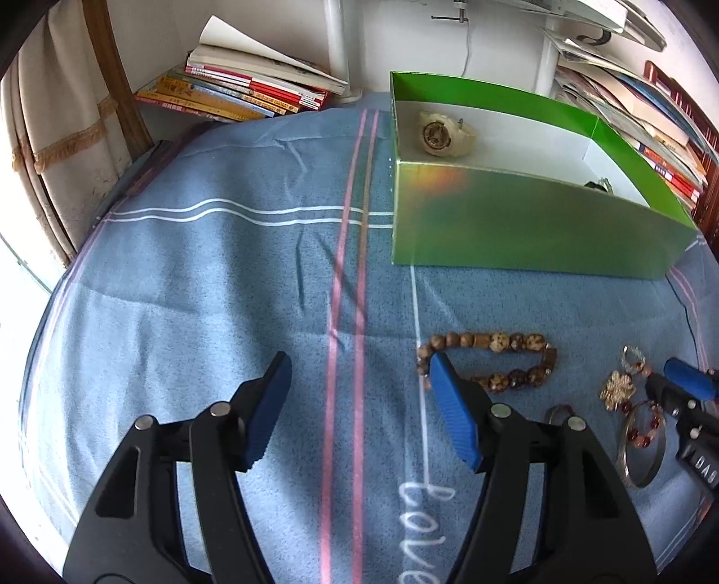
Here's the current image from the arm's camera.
### distance from camera to the green box located at (516,220) in cm?
about 12.5 centimeters

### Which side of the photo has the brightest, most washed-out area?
The left side

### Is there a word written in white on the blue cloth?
Yes

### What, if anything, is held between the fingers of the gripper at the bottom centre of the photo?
Nothing

### I want to know how far the green box located at (516,220) is from the spot located at (442,134). In cm, please.
about 13.9 centimeters

### Estimate depth: point (457,347). In cm, please.
about 13.7 centimeters

